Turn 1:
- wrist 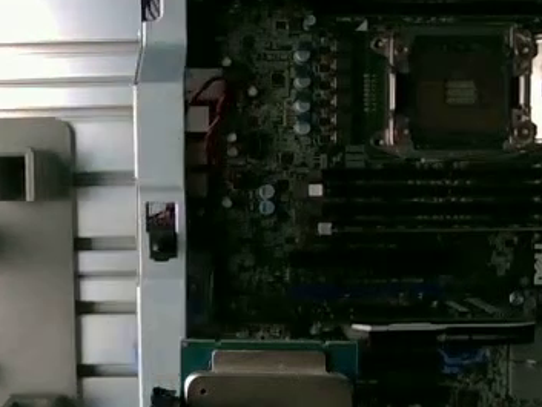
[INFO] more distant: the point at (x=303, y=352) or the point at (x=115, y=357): point at (x=115, y=357)
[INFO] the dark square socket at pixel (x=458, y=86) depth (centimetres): 36.0
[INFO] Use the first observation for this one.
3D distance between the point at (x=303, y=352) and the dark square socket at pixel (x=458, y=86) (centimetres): 24.9
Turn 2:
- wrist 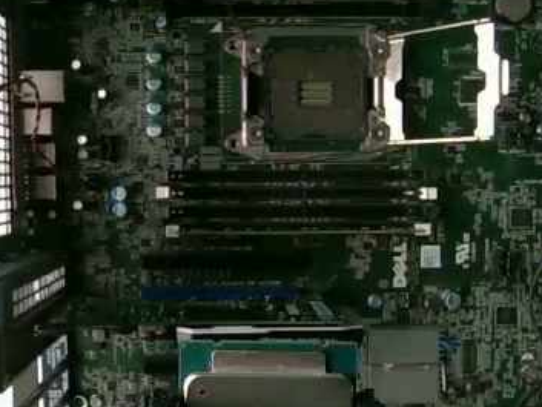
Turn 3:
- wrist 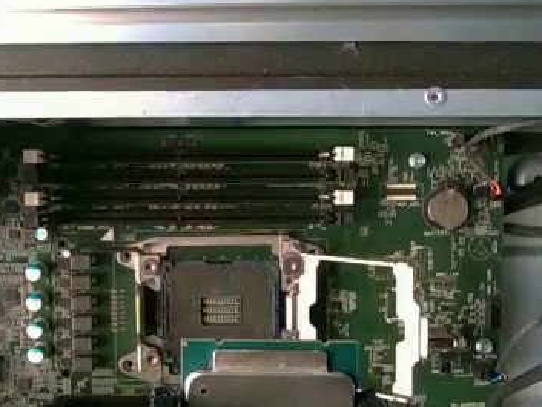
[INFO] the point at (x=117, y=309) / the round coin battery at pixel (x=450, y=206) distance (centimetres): 17.5
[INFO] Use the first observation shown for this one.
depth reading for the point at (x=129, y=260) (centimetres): 37.0
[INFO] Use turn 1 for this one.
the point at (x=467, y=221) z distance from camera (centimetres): 36.3
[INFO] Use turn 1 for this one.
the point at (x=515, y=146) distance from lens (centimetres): 36.3
